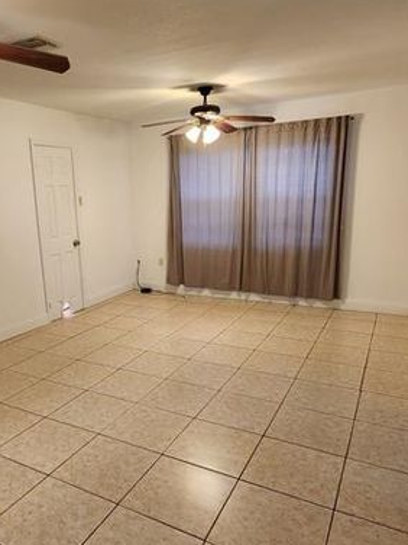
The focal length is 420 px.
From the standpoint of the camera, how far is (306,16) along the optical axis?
2.75m

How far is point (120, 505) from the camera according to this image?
198cm

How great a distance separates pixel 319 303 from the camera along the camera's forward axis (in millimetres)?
5573

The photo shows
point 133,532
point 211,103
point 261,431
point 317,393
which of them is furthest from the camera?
point 211,103

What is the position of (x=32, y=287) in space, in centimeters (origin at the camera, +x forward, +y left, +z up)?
(455, 197, -19)

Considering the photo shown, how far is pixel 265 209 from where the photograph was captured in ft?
18.1

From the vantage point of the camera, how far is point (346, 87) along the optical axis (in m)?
4.84

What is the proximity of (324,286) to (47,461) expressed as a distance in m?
4.00

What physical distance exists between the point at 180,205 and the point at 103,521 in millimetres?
4571

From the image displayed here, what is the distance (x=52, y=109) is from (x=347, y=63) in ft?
9.87

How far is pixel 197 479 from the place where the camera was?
7.30 feet

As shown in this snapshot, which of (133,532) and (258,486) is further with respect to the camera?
(258,486)

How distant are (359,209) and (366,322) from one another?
1.29 meters

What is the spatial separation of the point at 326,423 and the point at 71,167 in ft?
13.0

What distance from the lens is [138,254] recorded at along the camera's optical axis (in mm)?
6452

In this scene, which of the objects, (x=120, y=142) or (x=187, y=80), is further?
(x=120, y=142)

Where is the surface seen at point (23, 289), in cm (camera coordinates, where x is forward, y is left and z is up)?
(443, 202, -20)

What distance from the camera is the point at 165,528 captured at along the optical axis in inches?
73.7

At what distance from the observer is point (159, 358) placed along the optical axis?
12.6 ft

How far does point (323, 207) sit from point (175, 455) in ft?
12.2

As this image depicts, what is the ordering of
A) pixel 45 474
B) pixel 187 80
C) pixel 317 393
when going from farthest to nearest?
pixel 187 80
pixel 317 393
pixel 45 474

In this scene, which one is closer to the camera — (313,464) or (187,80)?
(313,464)

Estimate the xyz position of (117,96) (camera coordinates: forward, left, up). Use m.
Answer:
(4.37, 0.91, 1.76)
